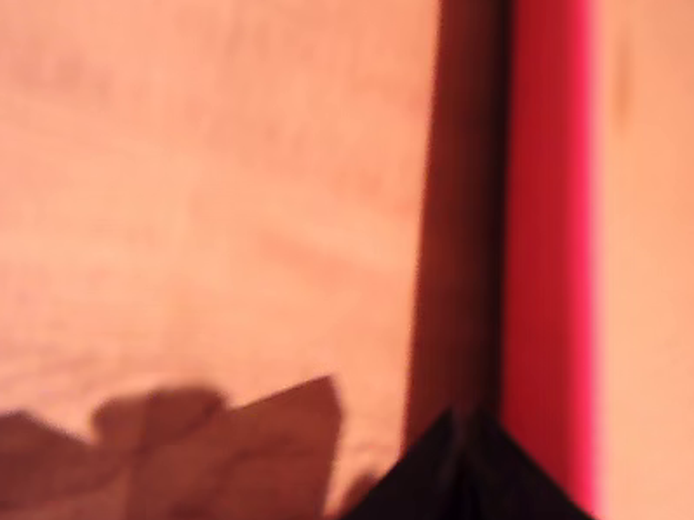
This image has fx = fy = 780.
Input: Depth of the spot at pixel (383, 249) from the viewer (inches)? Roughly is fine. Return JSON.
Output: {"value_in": 8}
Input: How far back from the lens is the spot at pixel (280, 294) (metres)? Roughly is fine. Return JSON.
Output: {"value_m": 0.17}
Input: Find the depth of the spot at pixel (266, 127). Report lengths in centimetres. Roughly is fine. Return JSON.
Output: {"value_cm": 18}
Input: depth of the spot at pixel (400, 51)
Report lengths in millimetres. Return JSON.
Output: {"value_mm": 213}
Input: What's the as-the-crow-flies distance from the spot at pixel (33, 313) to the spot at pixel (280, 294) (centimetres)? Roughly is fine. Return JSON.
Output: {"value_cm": 5}
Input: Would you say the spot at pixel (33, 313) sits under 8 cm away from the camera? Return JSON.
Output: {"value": false}
